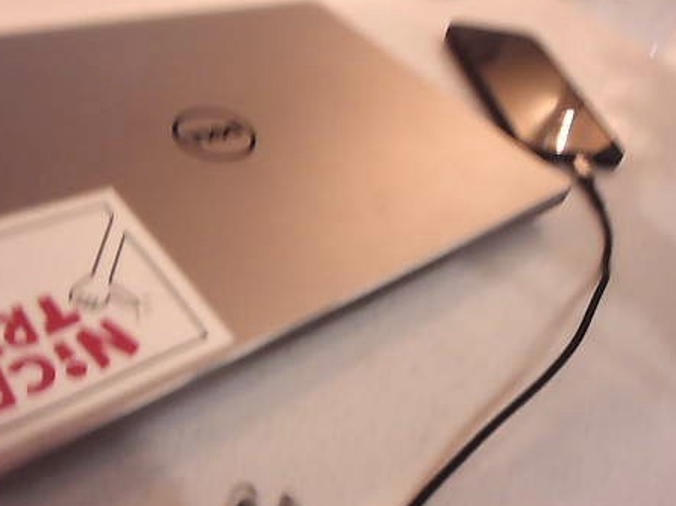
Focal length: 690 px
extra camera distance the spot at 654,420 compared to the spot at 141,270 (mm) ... 41
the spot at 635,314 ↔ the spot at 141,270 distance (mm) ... 243
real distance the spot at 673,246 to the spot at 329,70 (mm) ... 226
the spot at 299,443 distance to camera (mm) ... 246
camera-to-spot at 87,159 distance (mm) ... 295
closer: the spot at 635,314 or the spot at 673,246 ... spot at 635,314
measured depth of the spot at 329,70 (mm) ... 407
